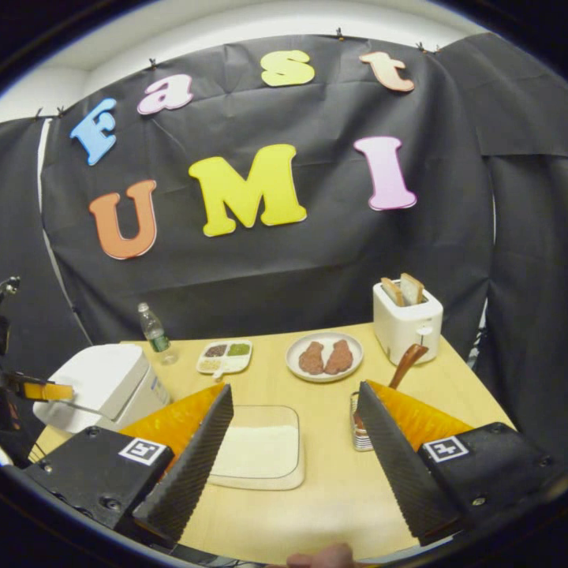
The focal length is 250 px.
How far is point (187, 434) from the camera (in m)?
0.085
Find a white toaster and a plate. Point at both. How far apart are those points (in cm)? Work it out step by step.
White toaster: at (407, 326), depth ~ 49.6 cm
Plate: at (326, 338), depth ~ 71.6 cm
Gap across the image ~ 15.9 cm
Depth gap = 71.6 - 49.6 = 22.0 cm
Total distance = sqrt(gap across the image**2 + depth gap**2) = sqrt(15.9**2 + 22.0**2) = 27.1 cm
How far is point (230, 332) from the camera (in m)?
0.931
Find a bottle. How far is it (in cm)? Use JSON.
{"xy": [151, 324], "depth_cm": 63.7}
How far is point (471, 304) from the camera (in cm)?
87.4
